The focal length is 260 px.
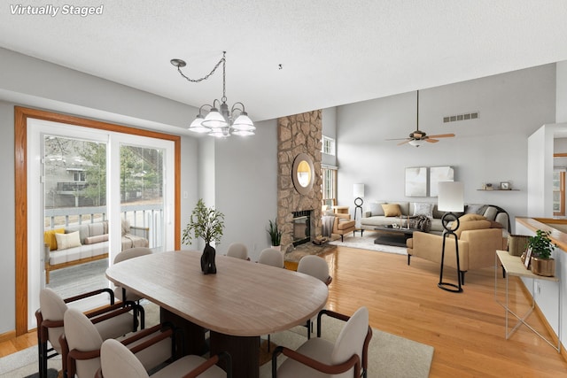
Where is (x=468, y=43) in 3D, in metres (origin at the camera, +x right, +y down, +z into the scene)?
(1.40, -1.10, 1.96)

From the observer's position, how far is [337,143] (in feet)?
29.7

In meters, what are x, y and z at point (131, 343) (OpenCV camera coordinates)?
(-0.90, 0.92, 1.53)

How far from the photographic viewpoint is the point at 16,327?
2.39 meters

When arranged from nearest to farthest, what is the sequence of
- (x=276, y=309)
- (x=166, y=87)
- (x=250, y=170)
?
1. (x=276, y=309)
2. (x=166, y=87)
3. (x=250, y=170)

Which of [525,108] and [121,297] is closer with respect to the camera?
[121,297]

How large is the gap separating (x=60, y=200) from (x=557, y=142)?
9421mm

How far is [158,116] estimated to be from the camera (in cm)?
314

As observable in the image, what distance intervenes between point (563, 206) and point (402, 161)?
4.29 meters

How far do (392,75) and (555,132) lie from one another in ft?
11.8

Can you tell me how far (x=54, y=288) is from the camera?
9.08 feet

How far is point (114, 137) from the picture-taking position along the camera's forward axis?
10.2 ft

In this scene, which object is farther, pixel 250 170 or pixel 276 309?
pixel 250 170

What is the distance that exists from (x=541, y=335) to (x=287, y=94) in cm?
350

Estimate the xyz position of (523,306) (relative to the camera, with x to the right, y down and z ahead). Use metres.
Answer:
(2.79, 1.37, 2.99)

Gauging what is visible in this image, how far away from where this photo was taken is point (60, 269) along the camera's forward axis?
109 inches

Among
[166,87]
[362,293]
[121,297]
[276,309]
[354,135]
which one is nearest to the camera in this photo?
[276,309]

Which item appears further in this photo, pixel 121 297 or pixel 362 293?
pixel 362 293

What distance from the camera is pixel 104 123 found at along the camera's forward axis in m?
3.00

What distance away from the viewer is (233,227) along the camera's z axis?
4.06m

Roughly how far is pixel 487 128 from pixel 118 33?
811 centimetres

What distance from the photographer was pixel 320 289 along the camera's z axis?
1744 mm

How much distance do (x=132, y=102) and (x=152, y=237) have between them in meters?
1.81
